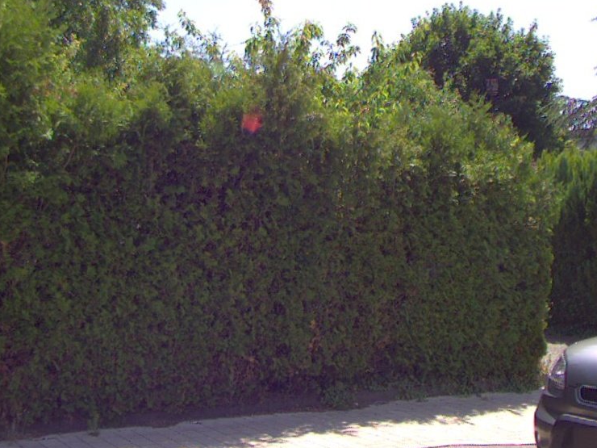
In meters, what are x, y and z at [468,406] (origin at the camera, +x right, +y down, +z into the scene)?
(1.63, 1.71, 7.85)

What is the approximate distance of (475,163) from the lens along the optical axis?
8.76 meters

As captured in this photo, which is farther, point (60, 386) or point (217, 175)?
point (217, 175)

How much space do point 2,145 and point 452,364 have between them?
525 cm

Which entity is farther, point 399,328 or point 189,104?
point 399,328

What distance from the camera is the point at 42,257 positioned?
6122 mm

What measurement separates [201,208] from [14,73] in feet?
6.43

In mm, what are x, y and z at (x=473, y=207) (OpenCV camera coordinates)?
(1896, -174, 8937)

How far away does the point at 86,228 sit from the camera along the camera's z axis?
6.34 meters

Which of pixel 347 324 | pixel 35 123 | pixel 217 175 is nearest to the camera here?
pixel 35 123

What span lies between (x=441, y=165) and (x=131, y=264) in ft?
12.3

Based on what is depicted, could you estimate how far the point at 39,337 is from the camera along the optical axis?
239 inches

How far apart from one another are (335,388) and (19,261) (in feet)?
11.2

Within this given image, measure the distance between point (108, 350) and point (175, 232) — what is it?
44.3 inches

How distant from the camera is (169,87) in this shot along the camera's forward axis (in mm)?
6932

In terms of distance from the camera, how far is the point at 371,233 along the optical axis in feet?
26.5

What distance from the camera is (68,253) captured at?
6.22m

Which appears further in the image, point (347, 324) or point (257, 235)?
point (347, 324)

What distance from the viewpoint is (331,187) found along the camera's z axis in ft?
26.1

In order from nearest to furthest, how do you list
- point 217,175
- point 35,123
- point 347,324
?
1. point 35,123
2. point 217,175
3. point 347,324

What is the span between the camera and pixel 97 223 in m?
6.40

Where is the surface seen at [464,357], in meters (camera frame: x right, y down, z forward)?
(1.79, 1.42, 8.89)

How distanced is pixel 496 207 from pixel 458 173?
29.5 inches
